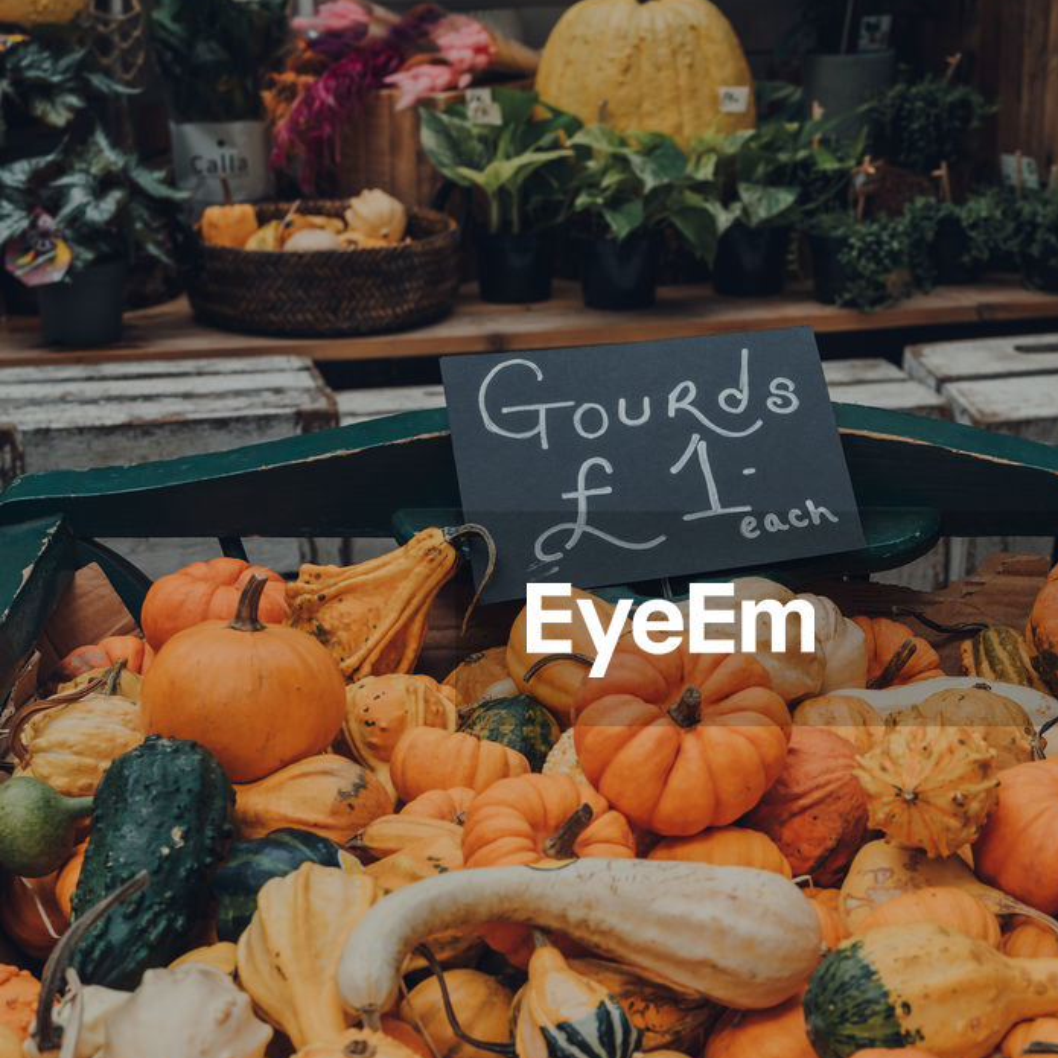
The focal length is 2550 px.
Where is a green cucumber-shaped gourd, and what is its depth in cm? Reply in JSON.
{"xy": [959, 993], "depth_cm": 108.6}
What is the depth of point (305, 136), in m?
2.565
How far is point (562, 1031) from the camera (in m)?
1.074
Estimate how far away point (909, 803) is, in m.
1.190
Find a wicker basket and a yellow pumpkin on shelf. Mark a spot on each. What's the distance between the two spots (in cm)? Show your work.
Wicker basket: at (332, 282), depth ~ 238.6 cm
Yellow pumpkin on shelf: at (647, 58), depth ~ 258.4 cm
Difference across the image ~ 38.8 cm
Depth difference = 258.4 - 238.6 = 19.8 cm
Straight-line distance = sqrt(difference across the image**2 + depth difference**2) = sqrt(38.8**2 + 19.8**2) = 43.6 cm
